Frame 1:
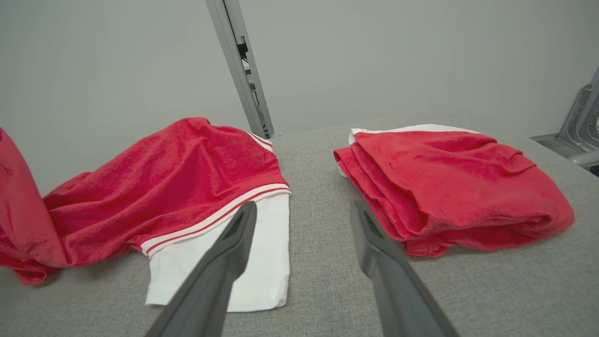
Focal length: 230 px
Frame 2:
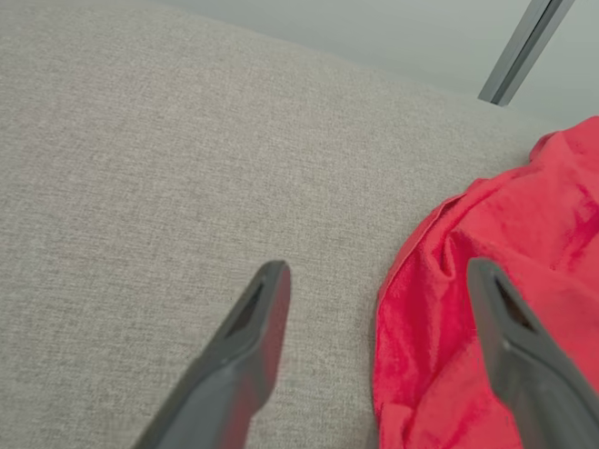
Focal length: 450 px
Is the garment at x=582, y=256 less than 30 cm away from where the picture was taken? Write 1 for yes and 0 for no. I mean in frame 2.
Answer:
1
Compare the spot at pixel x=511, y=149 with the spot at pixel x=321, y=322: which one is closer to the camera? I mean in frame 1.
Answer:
spot at pixel x=321, y=322
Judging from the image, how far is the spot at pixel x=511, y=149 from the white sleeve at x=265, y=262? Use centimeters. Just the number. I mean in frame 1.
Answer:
23.9
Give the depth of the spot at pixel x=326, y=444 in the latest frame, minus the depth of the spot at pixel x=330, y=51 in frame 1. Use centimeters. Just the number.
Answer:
-39.0
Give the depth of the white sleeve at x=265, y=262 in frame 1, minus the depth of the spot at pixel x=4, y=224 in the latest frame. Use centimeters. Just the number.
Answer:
-3.7
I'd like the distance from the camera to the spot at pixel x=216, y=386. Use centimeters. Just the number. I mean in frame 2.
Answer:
7.4
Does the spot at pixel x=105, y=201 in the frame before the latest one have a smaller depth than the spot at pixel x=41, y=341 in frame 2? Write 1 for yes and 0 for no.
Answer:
0
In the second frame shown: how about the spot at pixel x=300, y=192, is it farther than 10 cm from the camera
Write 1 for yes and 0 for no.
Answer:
1
